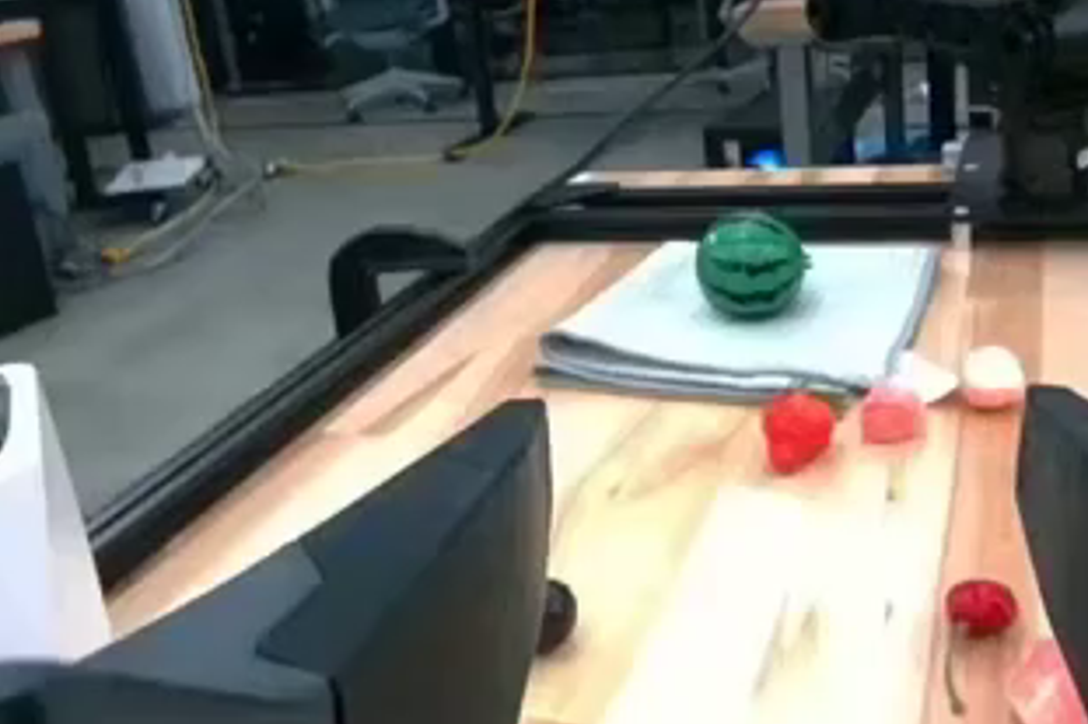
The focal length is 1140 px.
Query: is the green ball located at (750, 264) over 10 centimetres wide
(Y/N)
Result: N
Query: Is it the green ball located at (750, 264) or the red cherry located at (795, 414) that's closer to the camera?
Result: I'd say the red cherry.
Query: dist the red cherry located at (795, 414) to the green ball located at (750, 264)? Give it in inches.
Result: Around 5.3 inches.
